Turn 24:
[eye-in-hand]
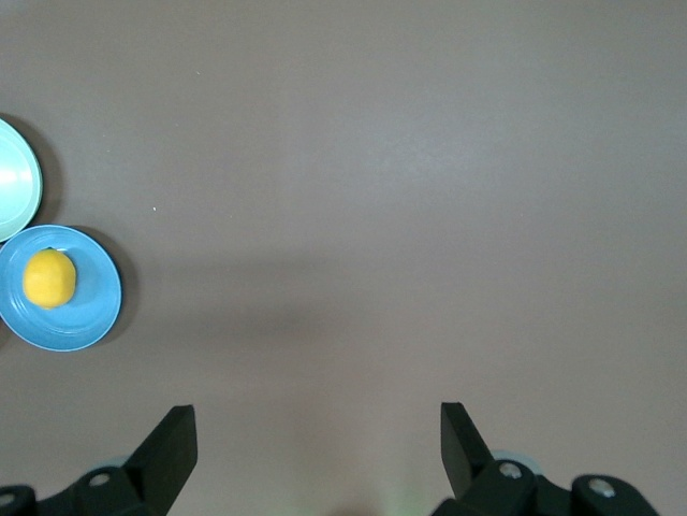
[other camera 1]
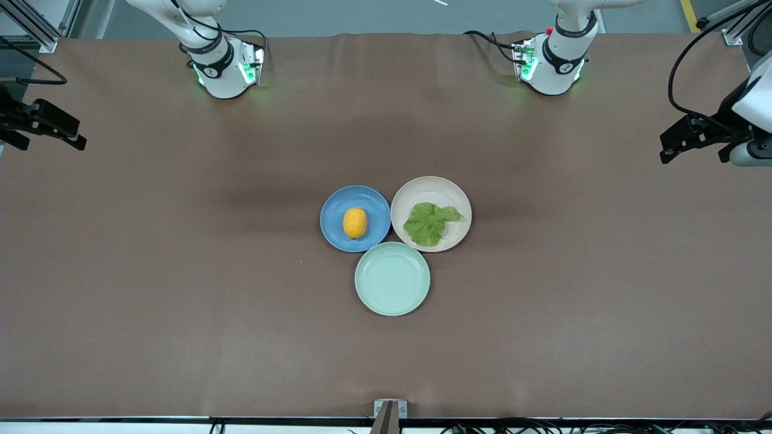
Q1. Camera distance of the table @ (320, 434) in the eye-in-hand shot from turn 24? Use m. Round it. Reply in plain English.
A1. The camera sees the table @ (320, 434) in the eye-in-hand shot from turn 24 at a depth of 0.69 meters.

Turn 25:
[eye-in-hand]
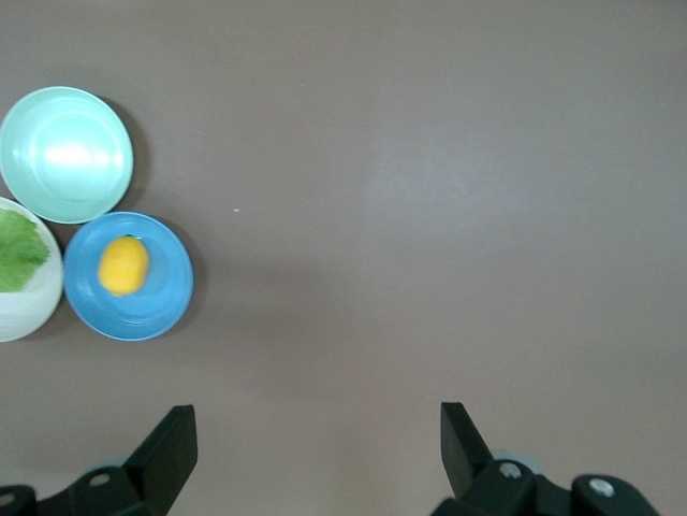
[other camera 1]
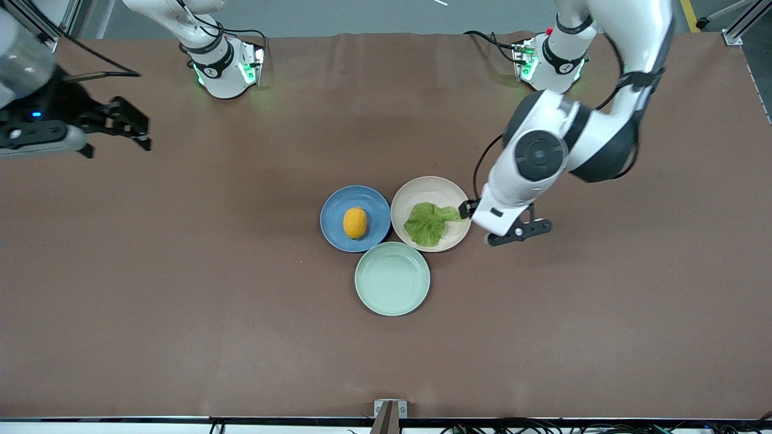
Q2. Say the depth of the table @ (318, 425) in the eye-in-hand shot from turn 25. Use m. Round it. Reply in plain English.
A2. Relative to the camera, the table @ (318, 425) in the eye-in-hand shot from turn 25 sits at a depth of 0.67 meters.

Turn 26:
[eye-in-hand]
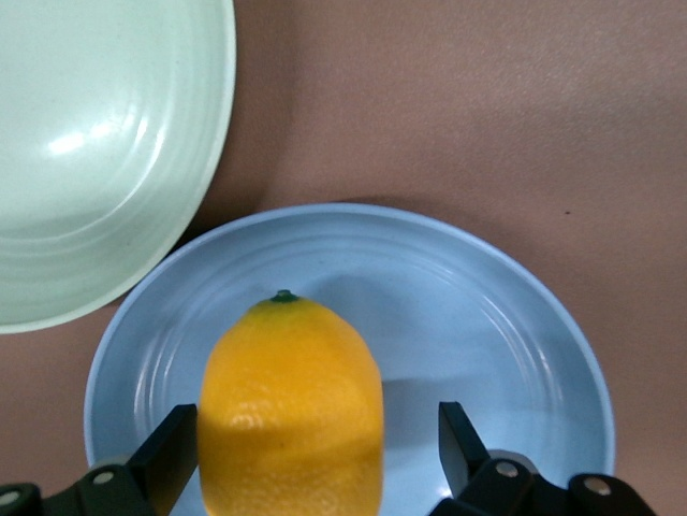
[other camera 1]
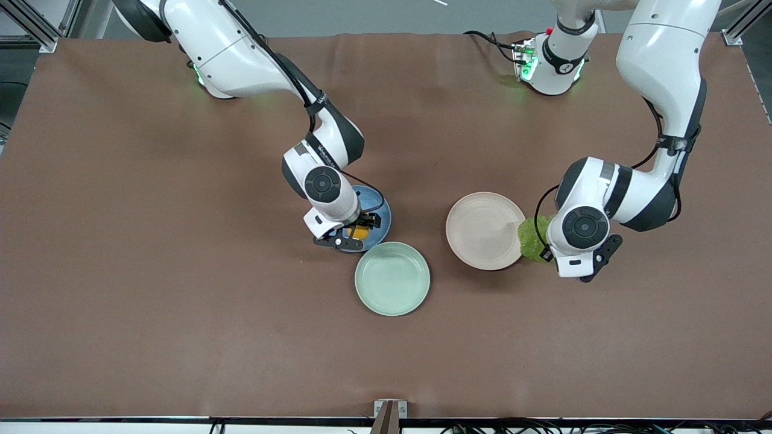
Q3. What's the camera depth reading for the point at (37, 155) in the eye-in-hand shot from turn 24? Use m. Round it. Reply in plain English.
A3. The point at (37, 155) in the eye-in-hand shot from turn 24 lies at roughly 0.62 meters from the camera.

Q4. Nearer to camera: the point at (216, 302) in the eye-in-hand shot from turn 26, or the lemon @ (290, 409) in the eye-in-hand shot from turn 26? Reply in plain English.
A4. Between the lemon @ (290, 409) in the eye-in-hand shot from turn 26 and the point at (216, 302) in the eye-in-hand shot from turn 26, the nearer to the camera turns out to be the lemon @ (290, 409) in the eye-in-hand shot from turn 26.

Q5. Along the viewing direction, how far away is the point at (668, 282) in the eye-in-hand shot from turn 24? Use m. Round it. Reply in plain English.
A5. Looking through the camera, the point at (668, 282) in the eye-in-hand shot from turn 24 is about 0.63 meters away.

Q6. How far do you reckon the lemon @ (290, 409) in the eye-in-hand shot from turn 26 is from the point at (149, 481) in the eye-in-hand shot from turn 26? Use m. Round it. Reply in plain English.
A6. Straight-line distance, the lemon @ (290, 409) in the eye-in-hand shot from turn 26 to the point at (149, 481) in the eye-in-hand shot from turn 26: 0.04 meters.

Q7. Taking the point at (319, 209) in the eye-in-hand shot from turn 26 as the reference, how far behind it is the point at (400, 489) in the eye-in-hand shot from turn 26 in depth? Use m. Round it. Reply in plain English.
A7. The depth offset of the point at (400, 489) in the eye-in-hand shot from turn 26 relative to the point at (319, 209) in the eye-in-hand shot from turn 26 is 0.04 meters.

